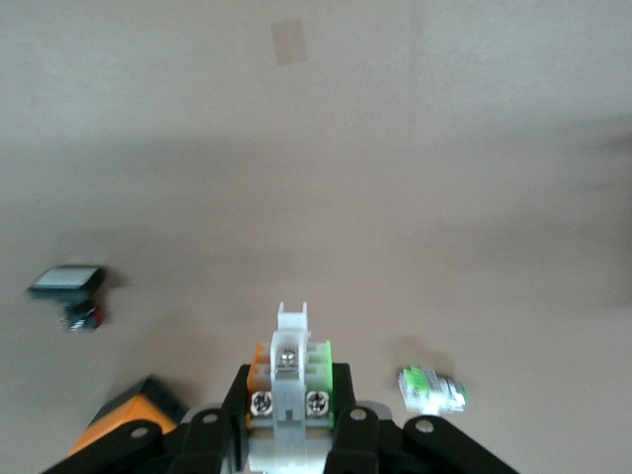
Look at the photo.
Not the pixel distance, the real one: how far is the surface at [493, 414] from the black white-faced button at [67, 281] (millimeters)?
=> 451 mm.
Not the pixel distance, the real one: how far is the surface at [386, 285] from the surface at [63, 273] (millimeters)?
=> 296 mm.
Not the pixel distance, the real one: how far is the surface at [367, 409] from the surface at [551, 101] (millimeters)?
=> 303 mm.
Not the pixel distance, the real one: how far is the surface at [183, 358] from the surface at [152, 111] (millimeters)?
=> 242 mm.
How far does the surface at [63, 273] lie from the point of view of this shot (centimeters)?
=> 34.3 cm.
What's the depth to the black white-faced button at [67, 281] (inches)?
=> 13.0 in.
